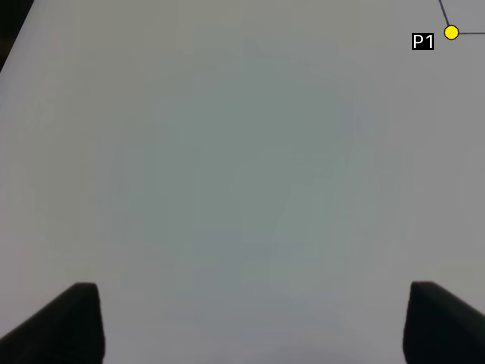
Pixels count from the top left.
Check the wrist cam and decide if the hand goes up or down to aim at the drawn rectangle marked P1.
up
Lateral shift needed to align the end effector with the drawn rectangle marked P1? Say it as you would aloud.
right twenty centimetres
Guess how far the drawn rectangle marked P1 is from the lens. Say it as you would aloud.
thirty-six centimetres
